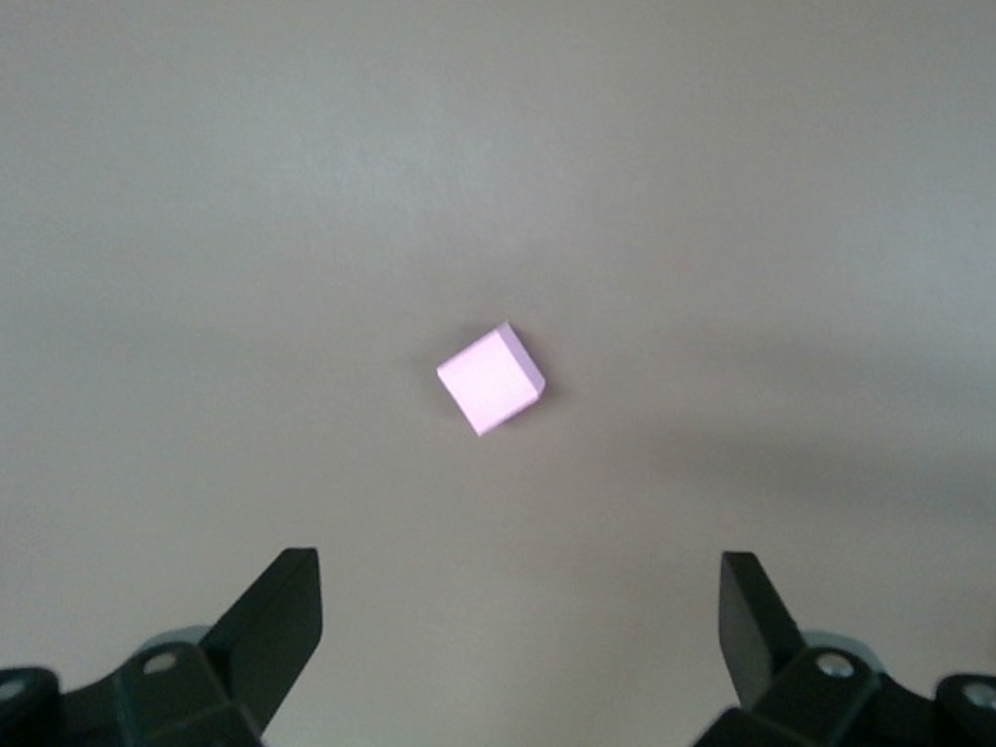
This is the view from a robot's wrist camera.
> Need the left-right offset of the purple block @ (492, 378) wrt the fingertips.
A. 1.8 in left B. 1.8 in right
A.
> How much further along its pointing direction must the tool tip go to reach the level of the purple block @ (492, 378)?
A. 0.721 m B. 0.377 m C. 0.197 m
B.
